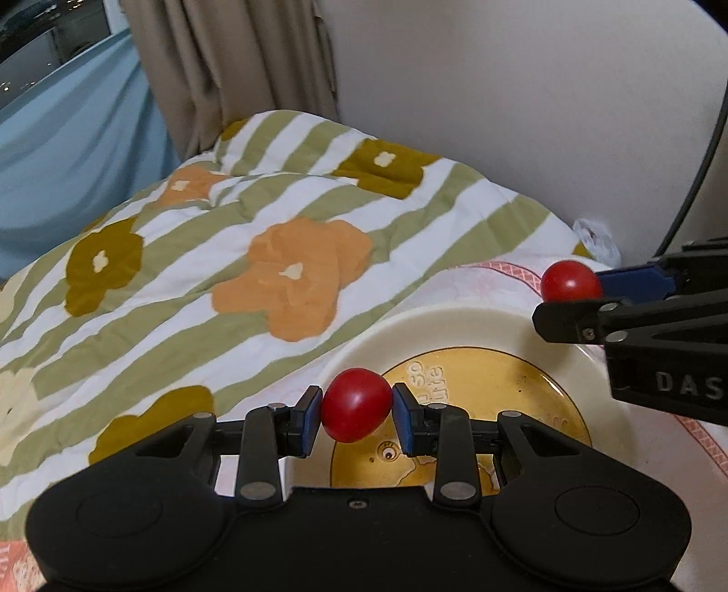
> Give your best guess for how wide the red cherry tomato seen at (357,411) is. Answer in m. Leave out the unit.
0.028
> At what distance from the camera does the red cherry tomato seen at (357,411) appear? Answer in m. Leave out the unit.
0.138
